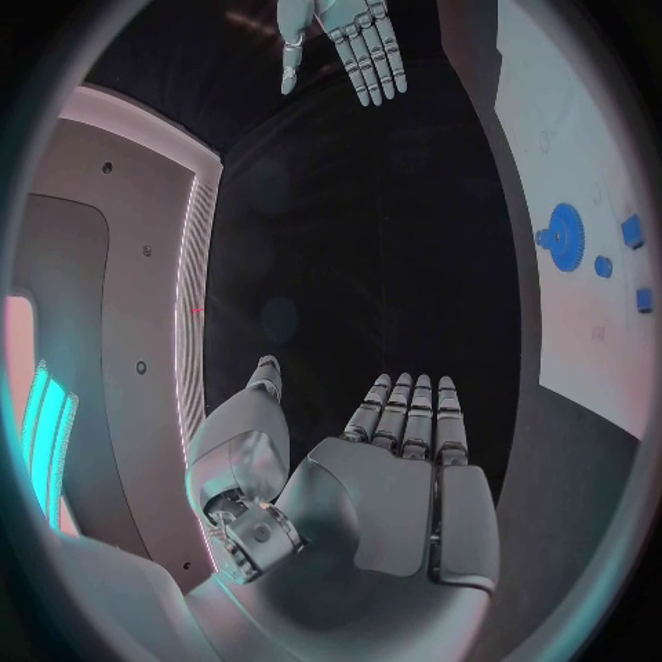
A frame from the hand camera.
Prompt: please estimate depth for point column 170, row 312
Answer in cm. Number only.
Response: 116.6

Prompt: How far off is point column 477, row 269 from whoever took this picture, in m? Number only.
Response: 0.468

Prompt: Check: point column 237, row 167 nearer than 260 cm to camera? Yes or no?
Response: Yes.

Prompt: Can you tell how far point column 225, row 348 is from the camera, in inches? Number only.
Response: 46.8

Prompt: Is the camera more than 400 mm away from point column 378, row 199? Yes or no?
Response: Yes.

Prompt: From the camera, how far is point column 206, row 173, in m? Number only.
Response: 1.277

